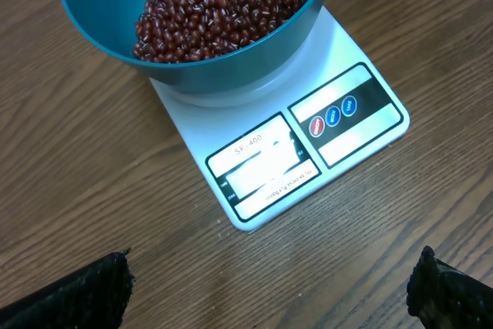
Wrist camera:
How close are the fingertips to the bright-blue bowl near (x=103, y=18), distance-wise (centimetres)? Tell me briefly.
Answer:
Around 19.4cm to the bright-blue bowl near (x=103, y=18).
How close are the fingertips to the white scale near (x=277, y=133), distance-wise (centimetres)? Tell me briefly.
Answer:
Around 13.6cm to the white scale near (x=277, y=133).
